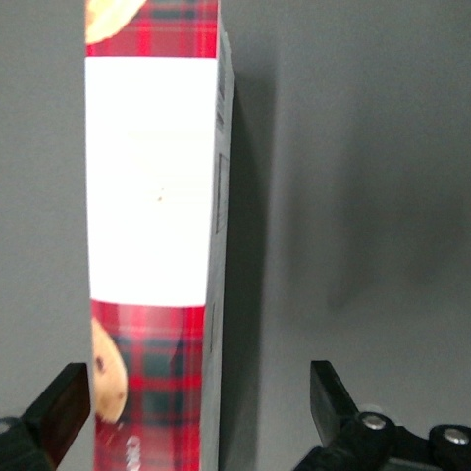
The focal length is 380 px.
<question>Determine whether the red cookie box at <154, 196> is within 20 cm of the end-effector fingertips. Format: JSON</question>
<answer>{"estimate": true}</answer>
